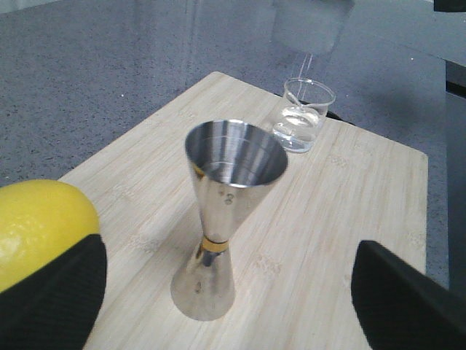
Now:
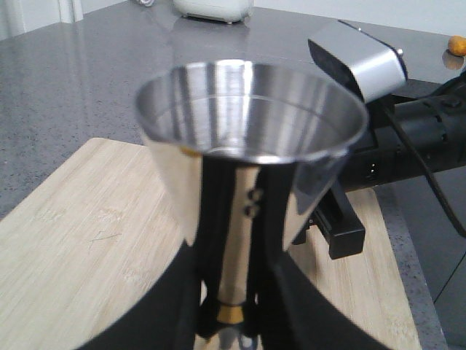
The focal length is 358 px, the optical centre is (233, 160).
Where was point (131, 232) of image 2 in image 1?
hidden
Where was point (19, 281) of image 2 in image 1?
[171, 145]
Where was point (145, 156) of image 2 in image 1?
[251, 92]
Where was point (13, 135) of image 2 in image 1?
[158, 58]
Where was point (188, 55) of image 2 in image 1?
[293, 19]
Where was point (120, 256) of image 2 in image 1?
hidden
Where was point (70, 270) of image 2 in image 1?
hidden
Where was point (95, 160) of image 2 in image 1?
[216, 87]
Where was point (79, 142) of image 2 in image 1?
[203, 73]
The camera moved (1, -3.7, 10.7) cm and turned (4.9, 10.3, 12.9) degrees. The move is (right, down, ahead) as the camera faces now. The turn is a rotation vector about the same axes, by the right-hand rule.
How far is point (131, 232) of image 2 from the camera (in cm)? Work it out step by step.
Same point in image 1: hidden, so can't triangulate
Depth ≈ 25.6 cm
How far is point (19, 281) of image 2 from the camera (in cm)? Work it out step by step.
Same point in image 1: (171, 145)
Lens distortion: small
With the camera's turn undone = (171, 145) rotated by (-4.9, -10.3, -12.9) degrees = (104, 198)
Parallax in x = 104 - 19 = 85 px
Pixels from centre = 104 - 233 = -129 px
Depth = (focal length * move right - pixels from centre * move ahead) / parallax = (358 * 1 - (-129) * 10.7) / 85 = (358 - (-1380.3)) / 85 = 1738.3 / 85 = 20.5 cm
